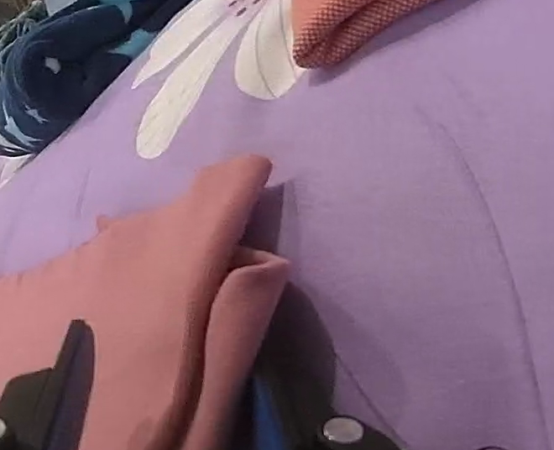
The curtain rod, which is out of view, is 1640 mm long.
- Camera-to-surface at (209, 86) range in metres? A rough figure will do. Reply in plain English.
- I'd say 0.21 m.
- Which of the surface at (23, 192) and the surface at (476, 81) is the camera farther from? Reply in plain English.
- The surface at (23, 192), it's more distant.
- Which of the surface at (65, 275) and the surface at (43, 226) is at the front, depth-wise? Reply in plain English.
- The surface at (65, 275) is nearer.
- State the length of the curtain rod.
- The curtain rod is 1640 mm long.
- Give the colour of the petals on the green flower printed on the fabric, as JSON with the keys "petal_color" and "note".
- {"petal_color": "white", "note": "The printed flower is not green; its petals are white or cream."}
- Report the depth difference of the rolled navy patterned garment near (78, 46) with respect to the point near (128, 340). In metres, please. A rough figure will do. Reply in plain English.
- 0.23 m.
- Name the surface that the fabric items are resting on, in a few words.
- A purple floral bedspread
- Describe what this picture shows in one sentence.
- A folded pink cloth lies near dark gripper parts on a purple sheet with a white flower print, with an orange-red textured cloth and a dark blue patterned fabric bundle at the top.
